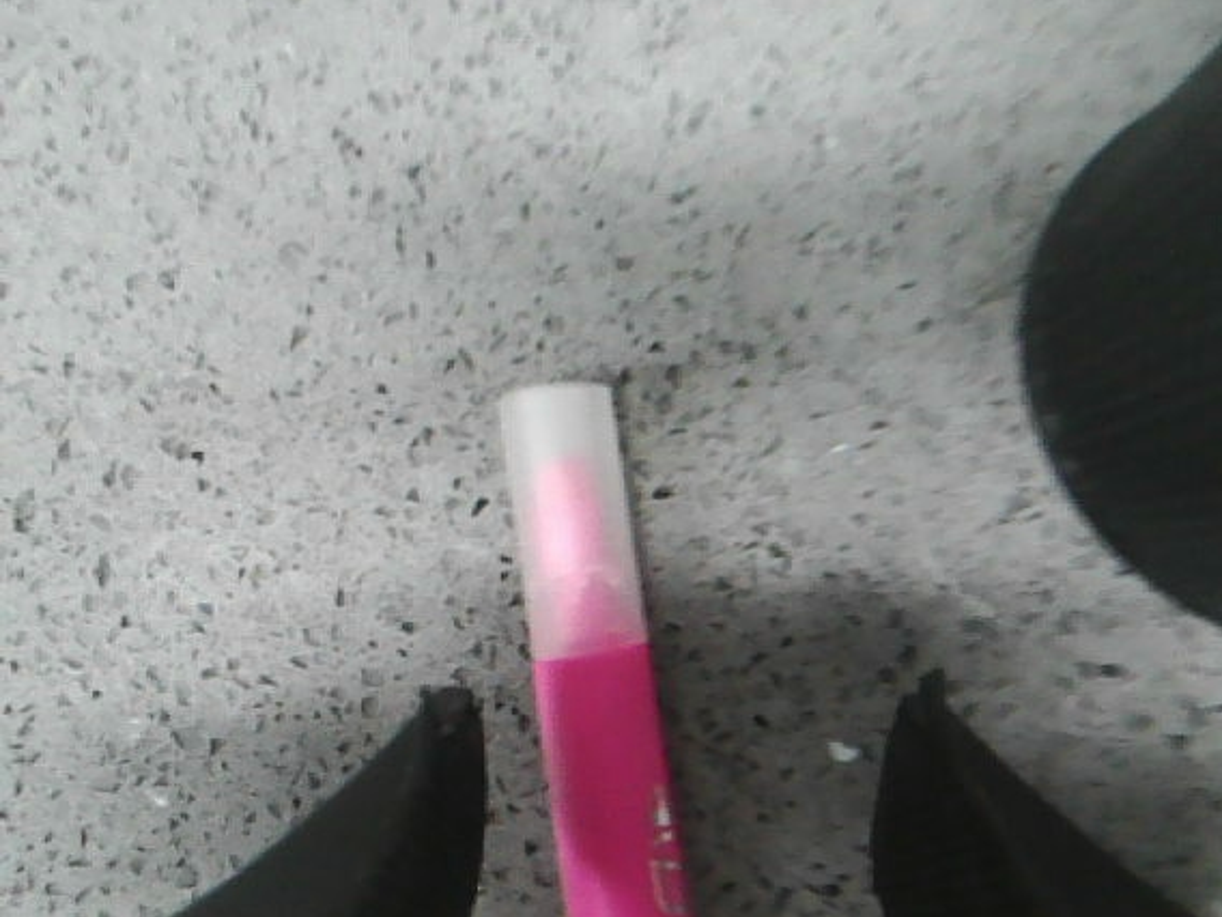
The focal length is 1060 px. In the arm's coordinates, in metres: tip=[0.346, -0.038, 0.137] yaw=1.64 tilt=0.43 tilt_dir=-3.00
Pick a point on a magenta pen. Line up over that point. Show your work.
Magenta pen: at (607, 769)
Spot straight below the gripper: (688, 724)
Error right in the image ≈ -0.010 m
Error up in the image ≈ -0.003 m
Image right, in the arm's axes = (cos(yaw), sin(yaw)) = (cos(1.64), sin(1.64)) = (-0.069, 0.998)
Image up, in the arm's axes = (-sin(yaw), cos(yaw)) = (-0.998, -0.069)
Move = error right × image right + error up × image up = -0.010 × (-0.069, 0.998) + (-0.003) × (-0.998, -0.069) = (0.004, -0.010) m
Goal = tip + move = (0.346, -0.038) + (0.004, -0.010) = (0.350, -0.048) m
Distance to move = √(0.004² + (-0.010)²) = 0.011 m
Lined up already (within 0.02 m)? 0.011 < 0.02, so yes
